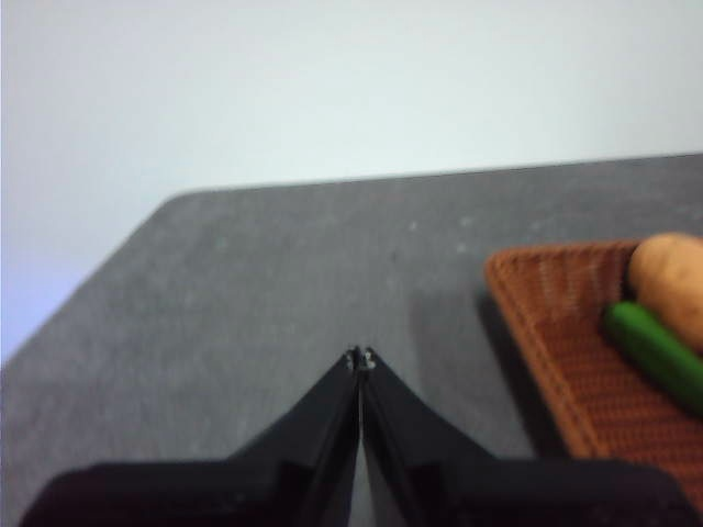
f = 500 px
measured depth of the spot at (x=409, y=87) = 73.1 cm
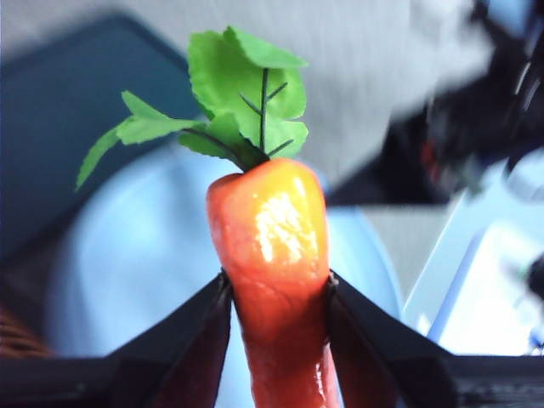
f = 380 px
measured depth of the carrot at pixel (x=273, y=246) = 10.9 cm
